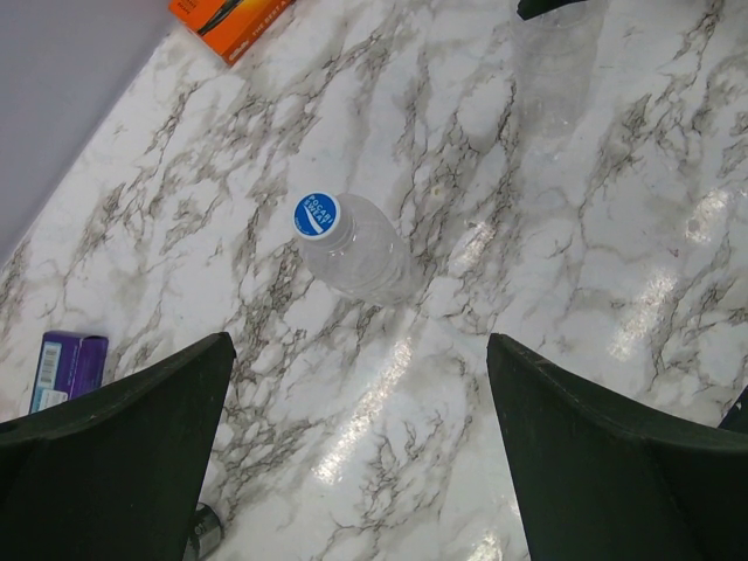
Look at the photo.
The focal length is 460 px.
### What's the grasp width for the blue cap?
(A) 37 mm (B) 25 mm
B

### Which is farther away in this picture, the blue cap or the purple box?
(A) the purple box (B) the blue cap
A

